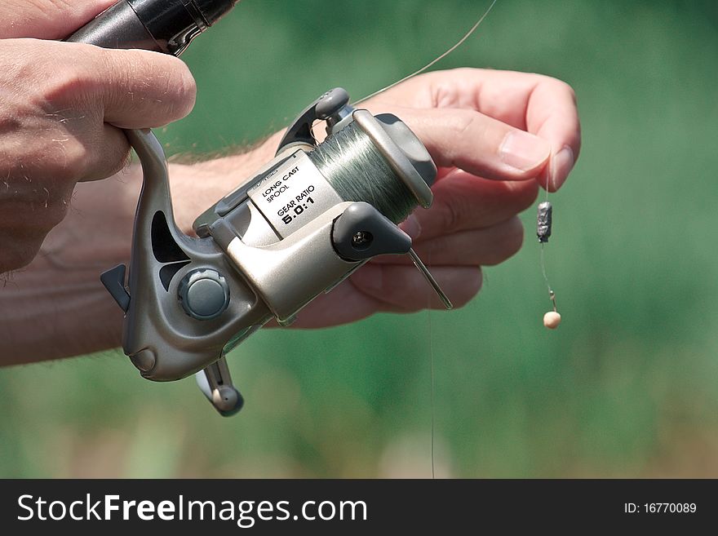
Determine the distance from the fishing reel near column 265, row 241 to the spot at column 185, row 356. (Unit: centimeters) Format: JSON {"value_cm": 4.6}
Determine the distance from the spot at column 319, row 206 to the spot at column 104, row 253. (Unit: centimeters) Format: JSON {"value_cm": 19.3}
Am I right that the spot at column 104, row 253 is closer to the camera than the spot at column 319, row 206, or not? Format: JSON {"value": false}
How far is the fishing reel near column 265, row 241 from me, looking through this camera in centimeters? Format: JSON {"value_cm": 40.3}
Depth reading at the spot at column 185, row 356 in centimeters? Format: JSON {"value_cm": 40.7}
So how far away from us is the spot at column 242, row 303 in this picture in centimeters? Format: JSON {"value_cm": 40.7}
